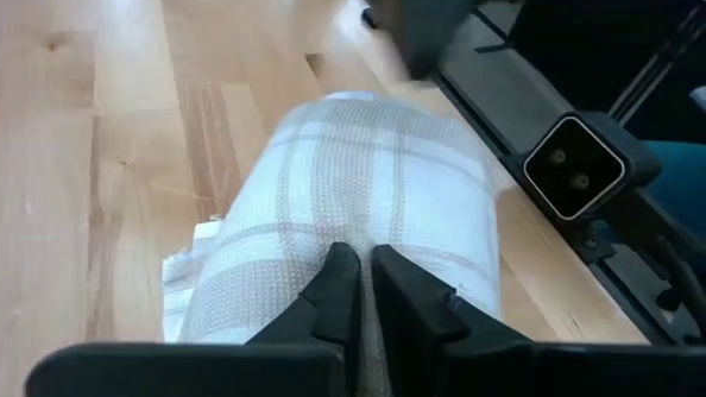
[request] How much should the hand move in the plane normal to the approach direction to point right at the cloth at (369, 177), in centimeters? Count right and down as positive.
[reply] [+0.2, -2.3]
[request] Along the approach axis, how far is the cloth at (369, 177) ahead of the jaws, in centimeters?
[reply] 1.8
